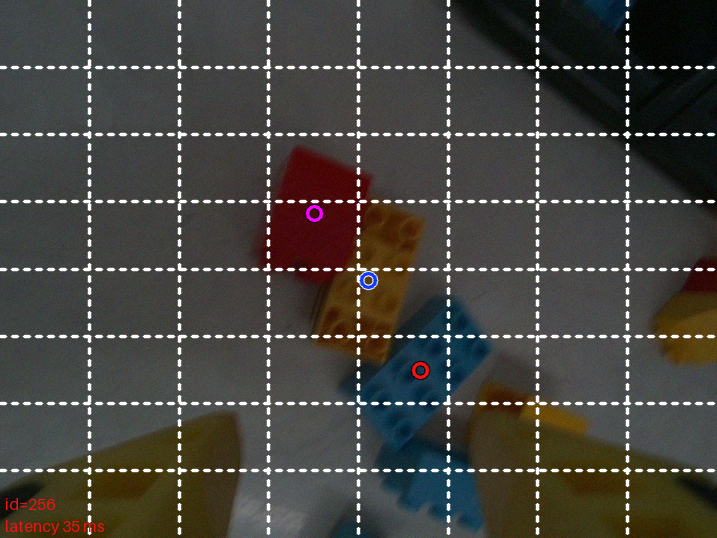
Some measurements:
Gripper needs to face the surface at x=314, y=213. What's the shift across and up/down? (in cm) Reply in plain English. You point straight at the surface at x=314, y=213 after moving 1.4 centimeters left and 2.1 centimeters up.
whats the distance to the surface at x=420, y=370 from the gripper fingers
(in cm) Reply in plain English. Distance from the fingertips to the surface at x=420, y=370: 9.8 centimeters.
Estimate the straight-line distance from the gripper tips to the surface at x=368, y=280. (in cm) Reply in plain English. The distance separating the surface at x=368, y=280 from the fingertips is 9.0 centimeters.
